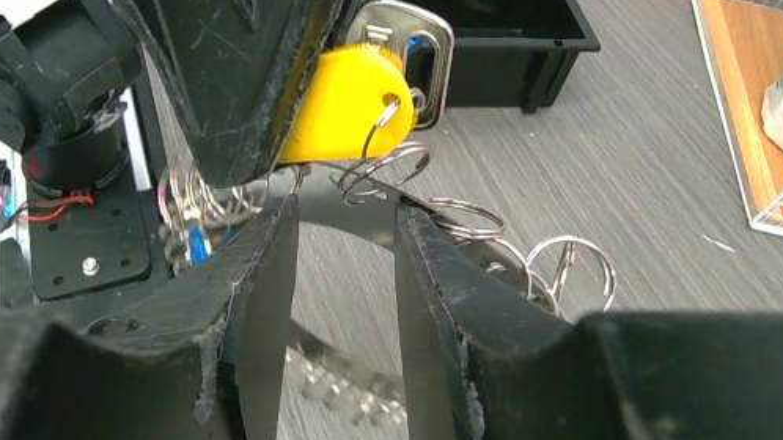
- How much jaw opening does the yellow key seen at column 357, row 104 require? In millimetres, please.
= 22
- In this picture, how far from the camera is the yellow key seen at column 357, row 104? In millimetres, please.
= 118
- What's the camera's distance to the black bin seen at column 511, row 10? In millimetres, please.
= 568
